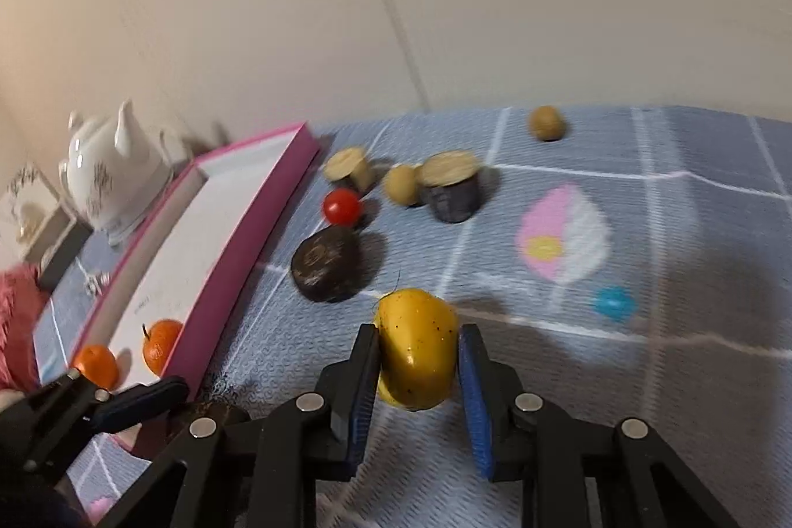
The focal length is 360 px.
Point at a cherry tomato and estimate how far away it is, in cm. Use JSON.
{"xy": [341, 206], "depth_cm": 21.8}
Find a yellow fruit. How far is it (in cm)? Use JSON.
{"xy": [416, 346], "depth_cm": 10.9}
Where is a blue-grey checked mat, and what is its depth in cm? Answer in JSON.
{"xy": [716, 297], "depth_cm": 12.1}
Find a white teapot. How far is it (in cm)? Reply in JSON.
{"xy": [114, 175], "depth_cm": 32.9}
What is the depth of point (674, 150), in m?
0.185
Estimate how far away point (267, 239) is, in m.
0.254
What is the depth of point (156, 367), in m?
0.163
